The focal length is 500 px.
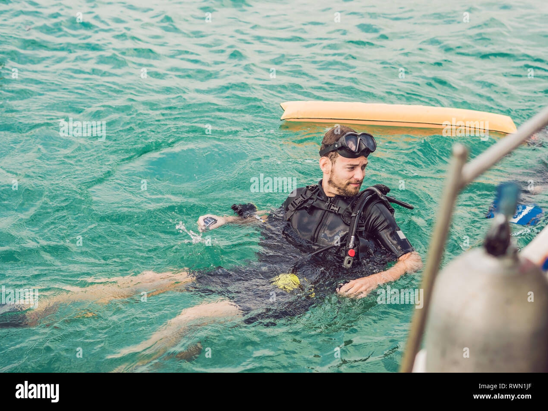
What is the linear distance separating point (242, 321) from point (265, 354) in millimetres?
332

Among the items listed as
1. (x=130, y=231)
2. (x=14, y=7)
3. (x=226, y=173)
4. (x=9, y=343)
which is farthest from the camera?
(x=14, y=7)

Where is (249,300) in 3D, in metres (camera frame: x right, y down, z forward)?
(-0.18, 0.70, 3.70)

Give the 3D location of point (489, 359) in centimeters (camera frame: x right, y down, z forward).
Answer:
(52, 37, 120)

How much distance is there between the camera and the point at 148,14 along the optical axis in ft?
40.1

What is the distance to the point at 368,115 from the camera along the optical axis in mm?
7240

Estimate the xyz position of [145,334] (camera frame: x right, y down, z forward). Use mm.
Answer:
(-891, 890, 3475)

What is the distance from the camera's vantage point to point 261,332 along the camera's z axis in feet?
11.4

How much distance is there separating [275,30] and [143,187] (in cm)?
709

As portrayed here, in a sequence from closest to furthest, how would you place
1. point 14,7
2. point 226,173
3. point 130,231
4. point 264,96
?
point 130,231
point 226,173
point 264,96
point 14,7

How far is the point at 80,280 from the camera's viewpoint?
4119mm

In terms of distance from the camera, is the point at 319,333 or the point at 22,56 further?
the point at 22,56

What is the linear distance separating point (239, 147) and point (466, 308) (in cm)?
581

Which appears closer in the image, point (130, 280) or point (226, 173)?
point (130, 280)

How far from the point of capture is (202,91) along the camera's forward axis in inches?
337

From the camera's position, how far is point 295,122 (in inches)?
294

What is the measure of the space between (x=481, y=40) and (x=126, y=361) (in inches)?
402

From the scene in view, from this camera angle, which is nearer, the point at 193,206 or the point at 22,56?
the point at 193,206

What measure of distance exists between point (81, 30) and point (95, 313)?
29.9ft

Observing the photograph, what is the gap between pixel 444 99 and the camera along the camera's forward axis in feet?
27.4

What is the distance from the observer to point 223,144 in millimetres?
6878

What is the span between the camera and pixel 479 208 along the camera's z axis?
212 inches

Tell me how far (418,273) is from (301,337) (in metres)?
1.24
